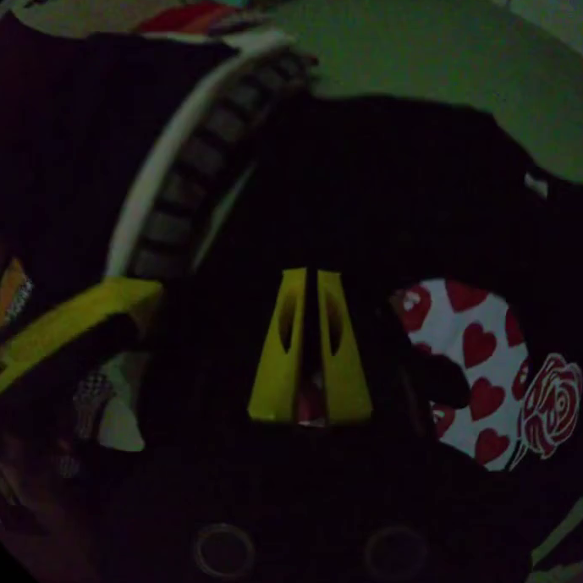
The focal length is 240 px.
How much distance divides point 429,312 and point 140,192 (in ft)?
0.965

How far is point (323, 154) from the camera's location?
241mm

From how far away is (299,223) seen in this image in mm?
237

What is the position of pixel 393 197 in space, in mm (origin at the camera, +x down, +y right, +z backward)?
(-97, 104, -219)

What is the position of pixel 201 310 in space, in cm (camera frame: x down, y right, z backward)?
(2.1, -9.6, -24.8)

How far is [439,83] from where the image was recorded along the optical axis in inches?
9.17

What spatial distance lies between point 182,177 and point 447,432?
13.94 inches

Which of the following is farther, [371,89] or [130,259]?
[371,89]

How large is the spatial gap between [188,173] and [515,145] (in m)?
0.392

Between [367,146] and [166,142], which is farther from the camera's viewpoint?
[367,146]

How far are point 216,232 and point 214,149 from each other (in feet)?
0.288

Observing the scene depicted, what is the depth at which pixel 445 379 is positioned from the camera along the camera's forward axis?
18.6 cm

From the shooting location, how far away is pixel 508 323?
0.573ft

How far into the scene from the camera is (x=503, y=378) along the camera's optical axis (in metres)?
0.169

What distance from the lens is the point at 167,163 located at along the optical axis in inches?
7.27

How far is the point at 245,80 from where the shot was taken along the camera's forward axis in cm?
18.8

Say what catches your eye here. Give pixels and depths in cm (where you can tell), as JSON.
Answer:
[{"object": "black short sleeve", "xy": [452, 207], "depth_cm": 20.2}, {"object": "tiny white tag", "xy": [536, 184]}]
